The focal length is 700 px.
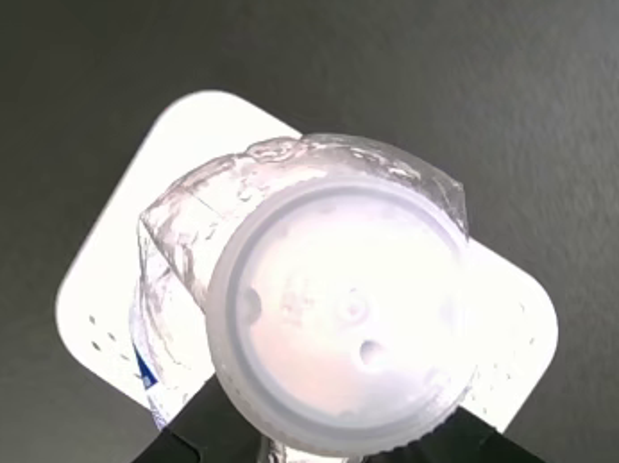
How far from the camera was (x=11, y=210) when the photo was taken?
35.4 centimetres

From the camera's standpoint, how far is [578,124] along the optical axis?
0.35 m

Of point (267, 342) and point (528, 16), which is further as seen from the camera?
point (528, 16)

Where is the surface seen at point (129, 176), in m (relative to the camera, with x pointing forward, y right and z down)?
(0.307, -0.081, -0.025)

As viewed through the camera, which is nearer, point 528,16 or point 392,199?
point 392,199

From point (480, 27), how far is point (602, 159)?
0.09 metres

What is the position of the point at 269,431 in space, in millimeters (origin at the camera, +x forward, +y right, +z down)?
(68, -4, 20)

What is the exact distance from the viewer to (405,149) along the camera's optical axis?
1.150 feet

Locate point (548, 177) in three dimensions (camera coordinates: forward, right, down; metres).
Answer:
(0.349, 0.114, -0.026)

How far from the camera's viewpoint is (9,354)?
0.36 meters

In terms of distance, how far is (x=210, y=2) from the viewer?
1.147ft

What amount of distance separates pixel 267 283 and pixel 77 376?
1.047ft

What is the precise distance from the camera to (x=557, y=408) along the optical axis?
0.35m

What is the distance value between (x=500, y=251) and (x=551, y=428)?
3.59 inches

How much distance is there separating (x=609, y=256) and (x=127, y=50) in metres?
0.26

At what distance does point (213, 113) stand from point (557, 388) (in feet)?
0.70

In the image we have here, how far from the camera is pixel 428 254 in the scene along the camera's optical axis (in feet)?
0.23

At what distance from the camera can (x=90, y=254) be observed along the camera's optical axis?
0.31 meters

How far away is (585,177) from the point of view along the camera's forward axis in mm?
349

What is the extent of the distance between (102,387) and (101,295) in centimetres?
5.9

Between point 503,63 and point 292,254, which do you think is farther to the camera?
point 503,63
